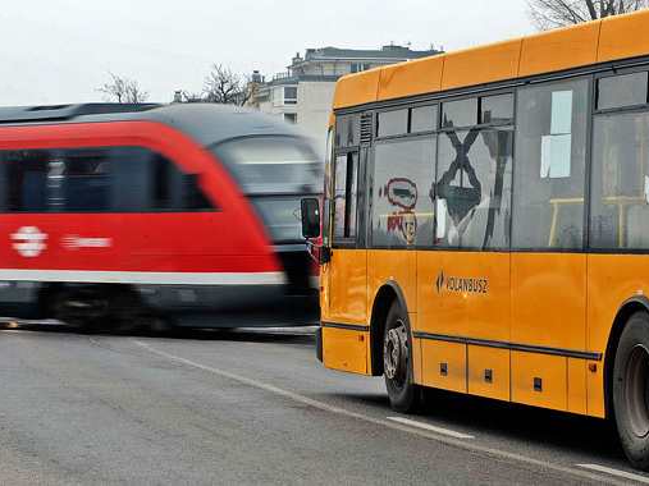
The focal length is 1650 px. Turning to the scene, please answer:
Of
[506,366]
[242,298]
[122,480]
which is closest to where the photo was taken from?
[122,480]

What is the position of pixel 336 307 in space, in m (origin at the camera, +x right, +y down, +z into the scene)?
(0.11, 0.59, 15.17)

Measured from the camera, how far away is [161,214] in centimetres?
2610

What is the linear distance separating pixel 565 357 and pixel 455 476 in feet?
4.97

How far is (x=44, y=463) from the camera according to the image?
10.1m

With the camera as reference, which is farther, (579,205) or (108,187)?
(108,187)

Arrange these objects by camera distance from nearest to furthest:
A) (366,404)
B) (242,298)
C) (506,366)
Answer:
(506,366)
(366,404)
(242,298)

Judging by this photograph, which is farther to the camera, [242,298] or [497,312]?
[242,298]

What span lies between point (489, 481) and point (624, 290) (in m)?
1.49

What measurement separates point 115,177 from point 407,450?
53.2 feet

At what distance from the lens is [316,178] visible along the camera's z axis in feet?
86.0

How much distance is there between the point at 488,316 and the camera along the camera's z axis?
11.9 m

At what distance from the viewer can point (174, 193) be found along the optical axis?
25988 mm

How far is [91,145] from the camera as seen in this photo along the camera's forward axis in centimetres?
2685

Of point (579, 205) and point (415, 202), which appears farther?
point (415, 202)

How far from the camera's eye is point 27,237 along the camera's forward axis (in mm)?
27706

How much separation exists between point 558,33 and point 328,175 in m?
4.88

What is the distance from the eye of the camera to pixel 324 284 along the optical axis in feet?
51.2

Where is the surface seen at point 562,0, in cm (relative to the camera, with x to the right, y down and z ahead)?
(781, -795, 5419)

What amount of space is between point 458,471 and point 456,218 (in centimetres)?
309

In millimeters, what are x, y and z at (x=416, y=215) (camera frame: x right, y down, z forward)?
(744, -222, 13323)

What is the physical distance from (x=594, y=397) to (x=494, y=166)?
2.25 m

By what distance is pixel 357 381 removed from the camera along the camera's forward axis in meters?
17.8
